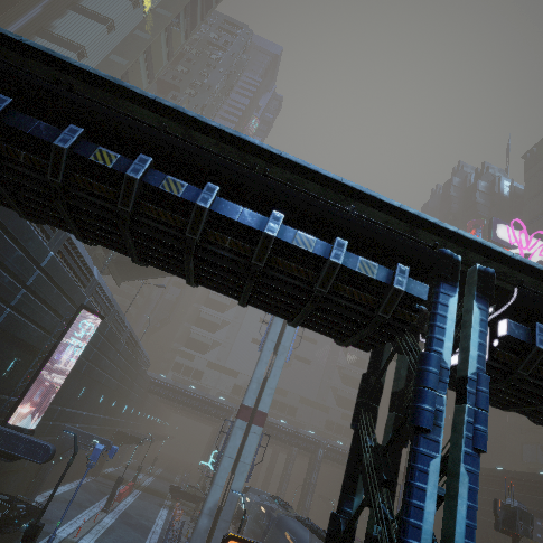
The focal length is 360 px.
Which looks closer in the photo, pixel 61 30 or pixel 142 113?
pixel 142 113

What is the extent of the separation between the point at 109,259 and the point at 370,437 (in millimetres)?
27527

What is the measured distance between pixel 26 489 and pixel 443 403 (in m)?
29.1

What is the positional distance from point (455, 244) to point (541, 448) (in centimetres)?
5946

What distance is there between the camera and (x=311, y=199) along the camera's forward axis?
699cm

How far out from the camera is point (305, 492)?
51.9 meters

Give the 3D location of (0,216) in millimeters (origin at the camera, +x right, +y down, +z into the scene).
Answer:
(-9066, -1854, 12708)

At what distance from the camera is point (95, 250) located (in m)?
31.3

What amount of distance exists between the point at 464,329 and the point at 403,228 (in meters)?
2.37

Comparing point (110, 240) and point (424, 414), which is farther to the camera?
point (110, 240)

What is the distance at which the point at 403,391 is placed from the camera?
8657 mm

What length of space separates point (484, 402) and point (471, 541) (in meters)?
2.09

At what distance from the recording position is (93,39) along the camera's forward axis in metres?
42.9

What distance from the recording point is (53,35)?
42.2 m

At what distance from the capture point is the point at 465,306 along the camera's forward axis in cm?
722

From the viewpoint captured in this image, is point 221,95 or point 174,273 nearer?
point 174,273

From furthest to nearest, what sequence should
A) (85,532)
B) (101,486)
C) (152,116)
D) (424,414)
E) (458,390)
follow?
(101,486), (85,532), (152,116), (458,390), (424,414)

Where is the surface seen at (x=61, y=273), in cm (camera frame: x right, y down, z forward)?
(-996, 10, 1783)

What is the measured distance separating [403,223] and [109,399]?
120 feet

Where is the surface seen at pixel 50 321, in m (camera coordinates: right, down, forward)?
(-10.97, 2.52, 18.79)

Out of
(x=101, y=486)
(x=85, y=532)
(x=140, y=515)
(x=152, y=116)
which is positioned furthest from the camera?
(x=101, y=486)

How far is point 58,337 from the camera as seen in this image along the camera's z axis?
19.7m

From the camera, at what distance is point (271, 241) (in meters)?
6.69
